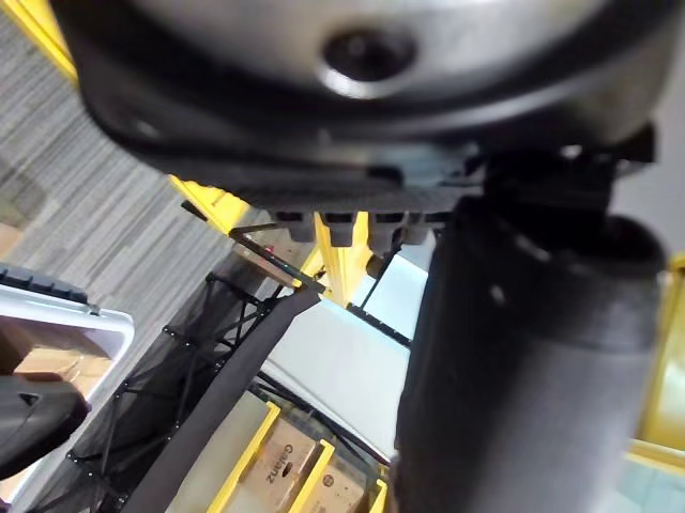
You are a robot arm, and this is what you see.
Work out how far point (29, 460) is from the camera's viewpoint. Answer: 41.9 cm.
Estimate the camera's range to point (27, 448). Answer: 41.4 cm.
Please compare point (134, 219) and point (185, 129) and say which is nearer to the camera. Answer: Point (185, 129).
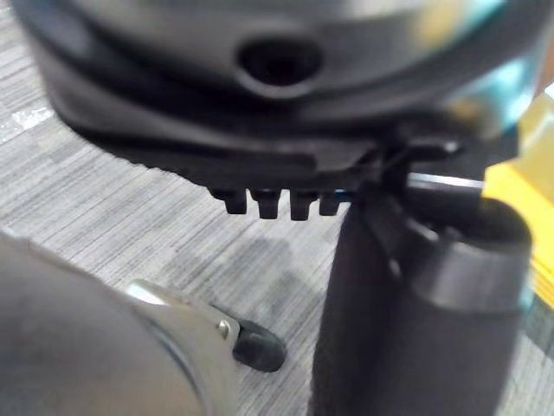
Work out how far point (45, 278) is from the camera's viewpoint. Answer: 12.7 cm.
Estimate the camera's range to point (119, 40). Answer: 3.9 cm.
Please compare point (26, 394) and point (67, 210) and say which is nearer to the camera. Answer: Point (26, 394).
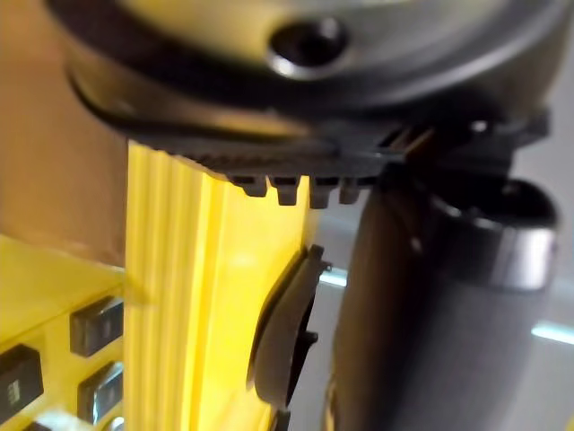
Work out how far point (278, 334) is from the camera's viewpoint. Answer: 27.3 cm.
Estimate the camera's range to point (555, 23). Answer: 7.0 cm.
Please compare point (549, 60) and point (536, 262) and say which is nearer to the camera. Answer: Point (536, 262).
